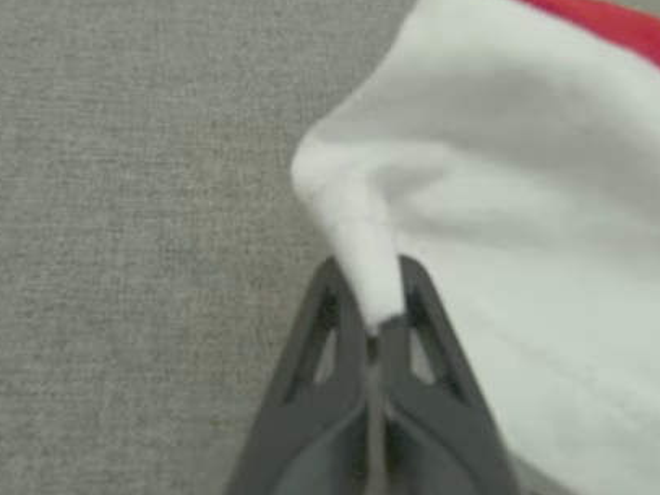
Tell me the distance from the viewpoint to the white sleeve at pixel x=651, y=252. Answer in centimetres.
12.2
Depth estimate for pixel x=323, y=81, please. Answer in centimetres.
20.4
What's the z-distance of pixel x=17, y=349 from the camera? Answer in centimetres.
14.0
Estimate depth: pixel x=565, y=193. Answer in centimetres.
12.0
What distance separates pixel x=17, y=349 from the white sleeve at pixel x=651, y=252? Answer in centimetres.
10.7
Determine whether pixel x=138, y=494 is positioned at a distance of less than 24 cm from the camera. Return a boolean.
True
